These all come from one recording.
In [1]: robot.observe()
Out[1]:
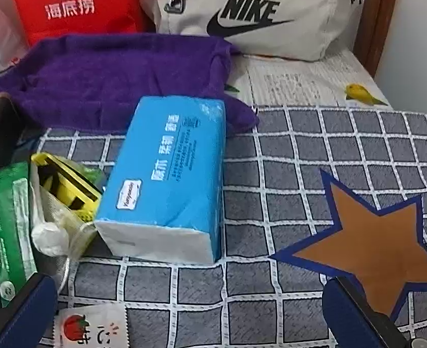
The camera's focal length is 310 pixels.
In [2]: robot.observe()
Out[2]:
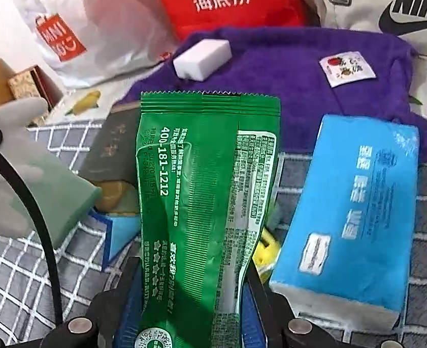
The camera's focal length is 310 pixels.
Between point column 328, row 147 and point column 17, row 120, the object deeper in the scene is point column 328, row 147.
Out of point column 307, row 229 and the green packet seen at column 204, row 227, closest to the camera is the green packet seen at column 204, row 227.
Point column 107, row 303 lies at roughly 3.3 in from the camera.
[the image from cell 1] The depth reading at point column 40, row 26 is 18.3 in.
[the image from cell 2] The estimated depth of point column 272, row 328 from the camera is 3.0 in.
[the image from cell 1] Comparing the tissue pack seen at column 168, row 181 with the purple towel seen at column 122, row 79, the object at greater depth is the purple towel.
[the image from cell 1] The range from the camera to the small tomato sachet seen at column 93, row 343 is 7.8 in.
